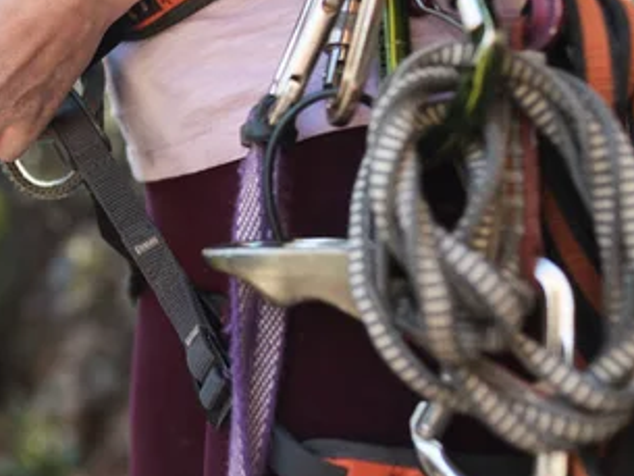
The silver carabiner located at column 368, row 5 has a depth from the camera of 0.698 m.
The actual distance between the silver carabiner located at column 368, row 5 and the harness buckle located at column 208, row 373 is close to 0.184 m.
The green carabiner located at column 466, row 5 lies at roughly 0.667 m from the camera.
A straight line from point column 175, row 55 to the green carabiner located at column 466, row 5 would be 0.159 m long.
Looking through the camera, the harness buckle located at column 208, row 373 is about 0.760 m away.
In camera coordinates, point column 175, row 55 has a depth of 0.783 m.
The distance from the camera to point column 610, row 200 comes out to 0.619 m.
Given point column 333, row 269 and point column 69, row 115, the farther one from the lens is point column 69, row 115.
